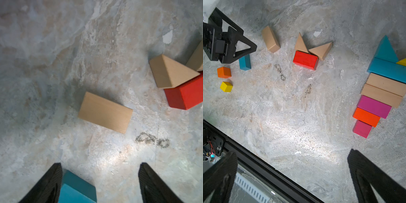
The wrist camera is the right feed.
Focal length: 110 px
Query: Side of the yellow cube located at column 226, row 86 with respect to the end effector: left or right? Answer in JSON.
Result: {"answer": "left"}
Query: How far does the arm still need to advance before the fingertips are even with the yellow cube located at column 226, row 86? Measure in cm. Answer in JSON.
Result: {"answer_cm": 30}
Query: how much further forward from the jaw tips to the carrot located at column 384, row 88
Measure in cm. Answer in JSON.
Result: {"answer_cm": 18}
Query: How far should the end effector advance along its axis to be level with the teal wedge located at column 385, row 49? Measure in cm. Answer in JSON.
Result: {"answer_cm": 20}
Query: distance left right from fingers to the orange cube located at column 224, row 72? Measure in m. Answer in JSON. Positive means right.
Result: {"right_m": -0.23}
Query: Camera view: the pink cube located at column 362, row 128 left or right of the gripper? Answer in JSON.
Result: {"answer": "right"}
